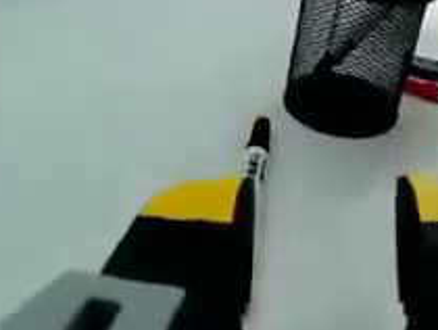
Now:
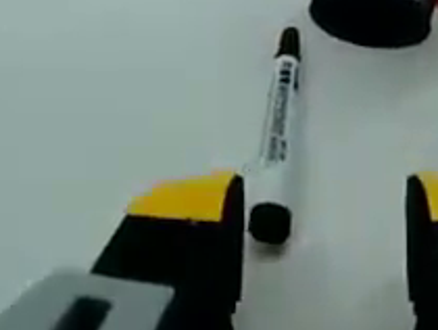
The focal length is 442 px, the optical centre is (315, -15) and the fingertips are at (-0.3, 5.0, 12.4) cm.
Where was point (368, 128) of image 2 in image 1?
[330, 216]
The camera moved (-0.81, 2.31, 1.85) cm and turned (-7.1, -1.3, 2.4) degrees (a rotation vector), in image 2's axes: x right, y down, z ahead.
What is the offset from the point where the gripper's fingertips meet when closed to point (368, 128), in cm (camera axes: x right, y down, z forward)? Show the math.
In image 1: (330, 216)
Lens distortion: significant, but it mostly cancels in the depth
Without the rotation = (330, 216) rotated by (7.1, 1.3, -2.4) degrees = (347, 149)
Shift in x = 347 - 368 = -21 px
Pixels from centre = 347 - 315 = 32 px
Depth = (focal length * move right - pixels from centre * move ahead) / shift = (442 * (-0.81) - 32 * 1.85) / (-21) = (-358.02 - 59.2) / (-21) = -417.22 / (-21) = 19.9 cm
Right of the camera: about 2.4 cm
Down from the camera: about 6.7 cm
From the fingertips = (right, down, depth) - fingertips = (2.4, 6.7, 19.9) - (-0.3, 5.0, 12.4) = (2.7, 1.7, 7.5) cm
Would closing now pinch that exact spot? no
